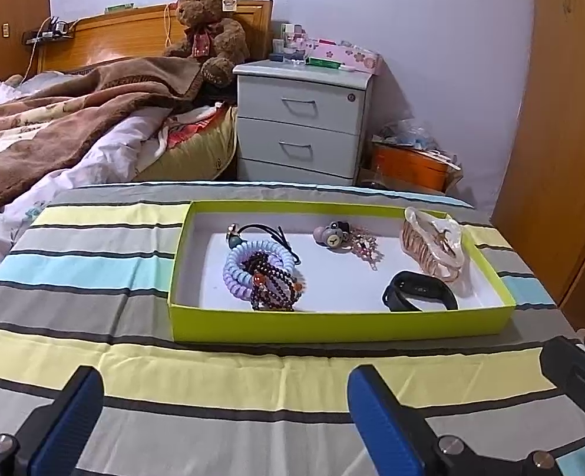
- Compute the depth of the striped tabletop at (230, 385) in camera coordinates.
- 21.0 cm
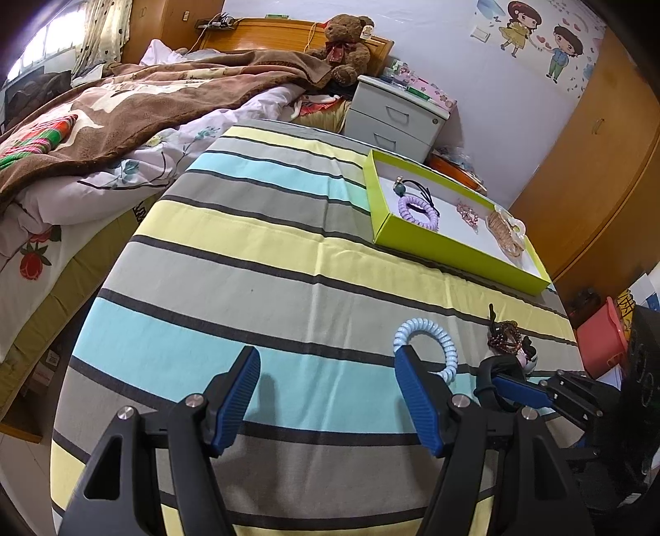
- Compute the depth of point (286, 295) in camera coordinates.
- 16.4 cm
